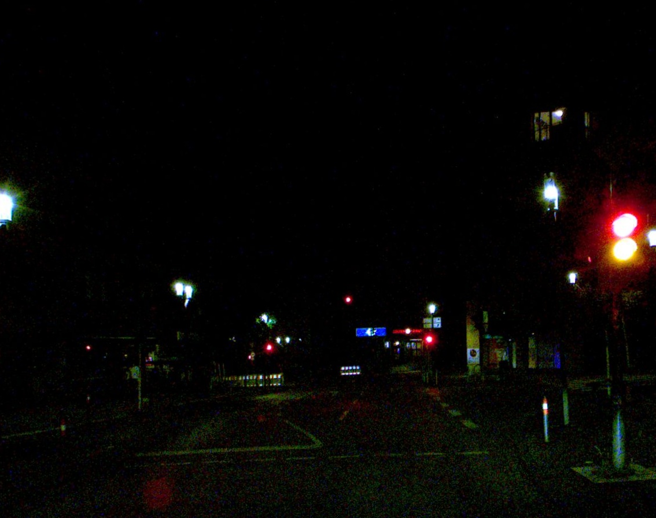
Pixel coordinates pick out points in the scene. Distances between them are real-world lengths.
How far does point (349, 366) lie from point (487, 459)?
171 feet

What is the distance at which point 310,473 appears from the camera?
24.7 ft

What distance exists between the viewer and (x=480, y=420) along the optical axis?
1291cm

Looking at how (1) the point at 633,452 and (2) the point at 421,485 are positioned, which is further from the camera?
(1) the point at 633,452

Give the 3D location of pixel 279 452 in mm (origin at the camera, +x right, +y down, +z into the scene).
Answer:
(-860, 3309, 9469)

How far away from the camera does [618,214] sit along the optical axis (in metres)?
6.89

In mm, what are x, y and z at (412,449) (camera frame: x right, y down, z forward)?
(1440, 3211, 9213)

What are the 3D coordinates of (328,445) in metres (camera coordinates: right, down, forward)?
(0.00, 3.40, 10.11)

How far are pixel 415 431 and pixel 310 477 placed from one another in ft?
16.1

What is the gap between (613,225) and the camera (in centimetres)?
659

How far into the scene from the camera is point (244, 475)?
7.61 m

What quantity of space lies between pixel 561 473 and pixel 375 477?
2.38 metres

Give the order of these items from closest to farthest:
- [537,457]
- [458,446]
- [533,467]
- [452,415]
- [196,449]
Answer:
[533,467], [537,457], [458,446], [196,449], [452,415]

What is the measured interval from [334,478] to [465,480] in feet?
5.81

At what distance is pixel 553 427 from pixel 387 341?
166 feet

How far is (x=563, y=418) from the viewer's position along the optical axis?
11013mm

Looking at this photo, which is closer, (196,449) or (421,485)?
(421,485)

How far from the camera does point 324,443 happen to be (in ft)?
33.9

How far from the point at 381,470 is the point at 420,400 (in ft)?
43.8

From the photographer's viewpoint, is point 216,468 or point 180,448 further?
point 180,448

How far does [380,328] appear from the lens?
61961mm

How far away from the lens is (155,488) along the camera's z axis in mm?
7178

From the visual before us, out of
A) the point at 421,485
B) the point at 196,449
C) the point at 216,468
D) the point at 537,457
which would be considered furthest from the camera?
the point at 196,449
